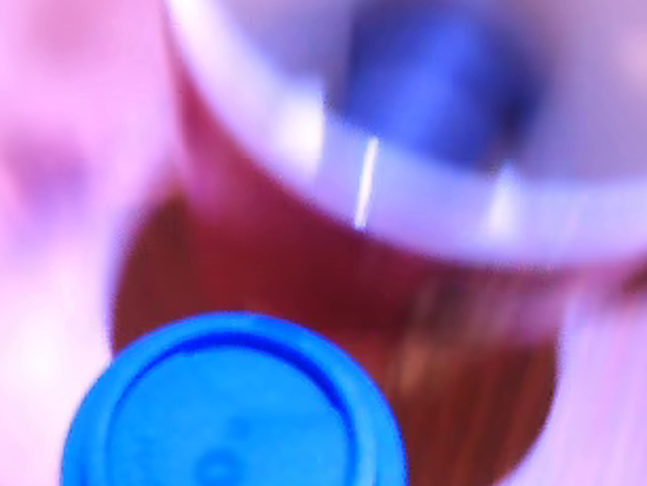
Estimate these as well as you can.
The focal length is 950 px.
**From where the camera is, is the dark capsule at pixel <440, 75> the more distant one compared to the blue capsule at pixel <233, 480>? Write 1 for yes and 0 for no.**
1

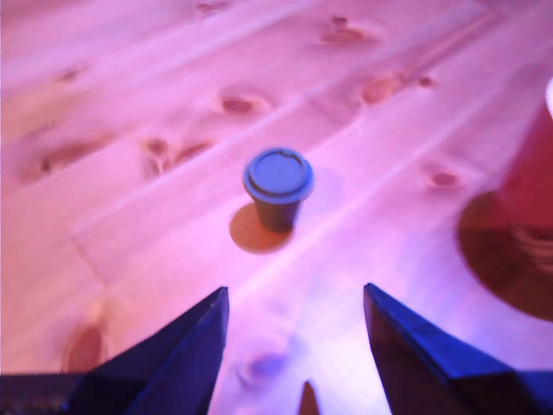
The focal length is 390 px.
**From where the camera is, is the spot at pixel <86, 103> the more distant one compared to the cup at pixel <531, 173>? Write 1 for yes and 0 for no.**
1

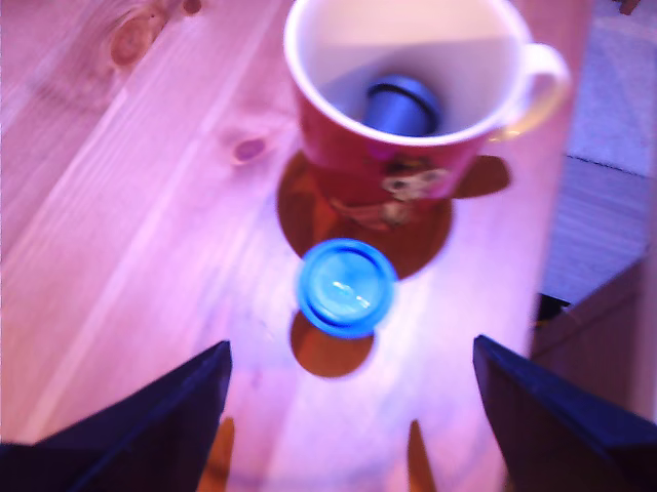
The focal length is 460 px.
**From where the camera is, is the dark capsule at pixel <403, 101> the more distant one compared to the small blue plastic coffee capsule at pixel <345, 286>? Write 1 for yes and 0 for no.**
1

